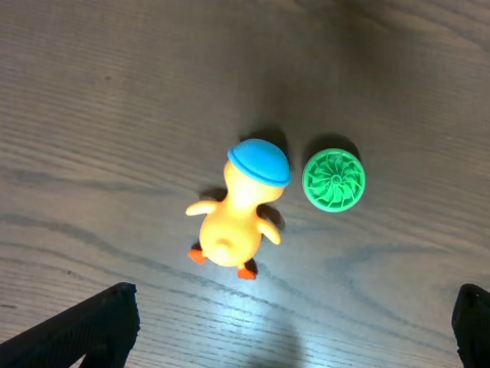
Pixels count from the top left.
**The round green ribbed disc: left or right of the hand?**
right

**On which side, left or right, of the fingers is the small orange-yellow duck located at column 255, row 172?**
left

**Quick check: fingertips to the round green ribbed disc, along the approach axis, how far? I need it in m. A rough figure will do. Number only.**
0.17

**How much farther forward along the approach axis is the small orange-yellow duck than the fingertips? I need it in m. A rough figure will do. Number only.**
0.15

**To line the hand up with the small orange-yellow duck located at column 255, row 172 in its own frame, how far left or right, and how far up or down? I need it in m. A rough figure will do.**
0.03 to the left and 0.03 down

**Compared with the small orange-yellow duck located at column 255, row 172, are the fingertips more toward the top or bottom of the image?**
bottom

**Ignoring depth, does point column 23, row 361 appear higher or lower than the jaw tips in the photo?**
lower

